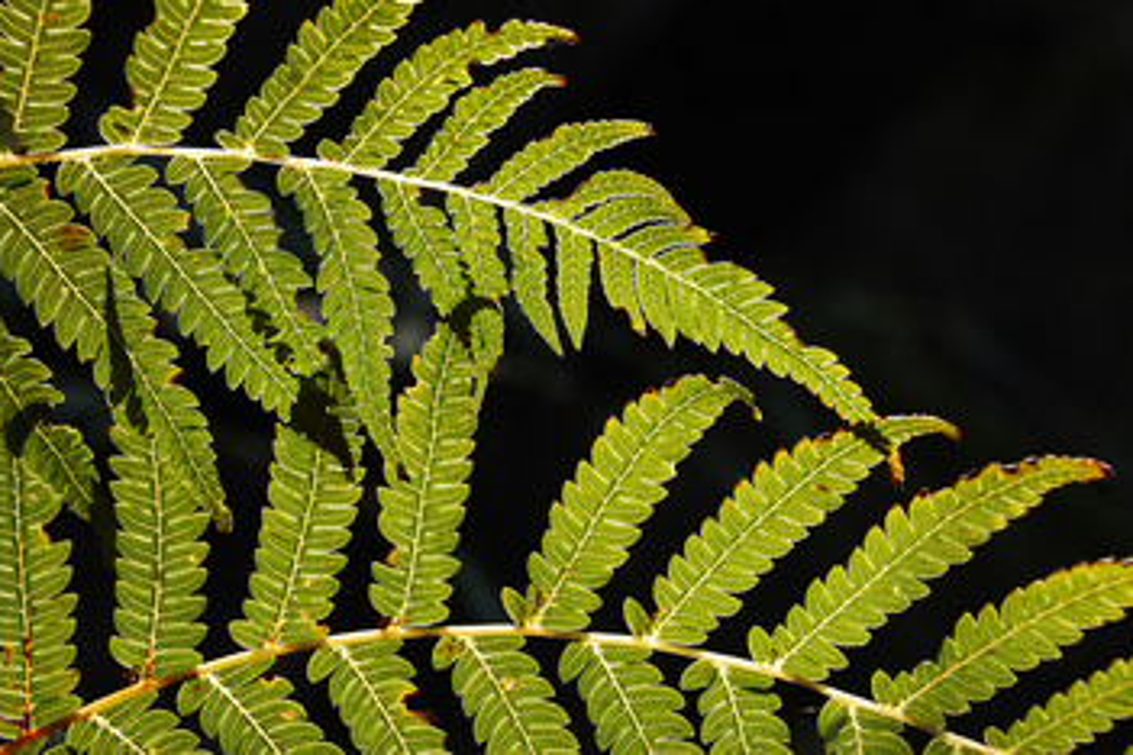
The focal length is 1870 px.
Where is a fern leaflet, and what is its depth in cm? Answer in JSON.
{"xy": [905, 563], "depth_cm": 34.4}
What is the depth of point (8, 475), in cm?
32.7
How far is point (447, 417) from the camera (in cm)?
34.4
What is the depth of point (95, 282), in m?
0.33
